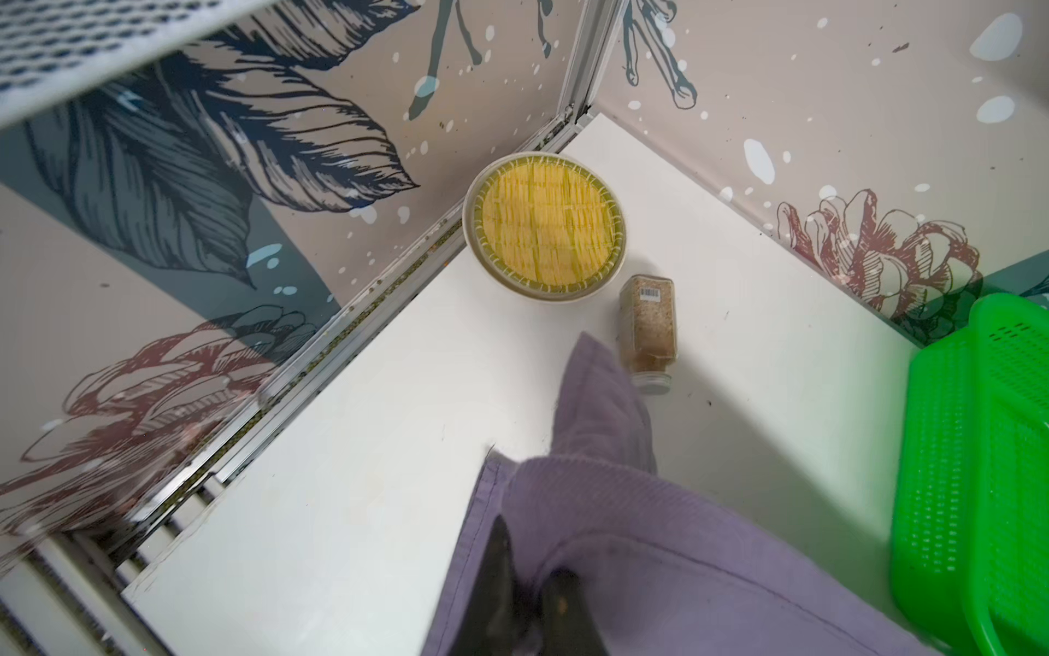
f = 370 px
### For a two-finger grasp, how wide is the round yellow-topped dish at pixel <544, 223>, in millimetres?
195 mm

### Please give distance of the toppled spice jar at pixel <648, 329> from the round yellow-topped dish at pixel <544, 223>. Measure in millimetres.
173 mm

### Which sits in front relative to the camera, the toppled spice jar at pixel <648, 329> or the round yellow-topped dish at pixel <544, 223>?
the toppled spice jar

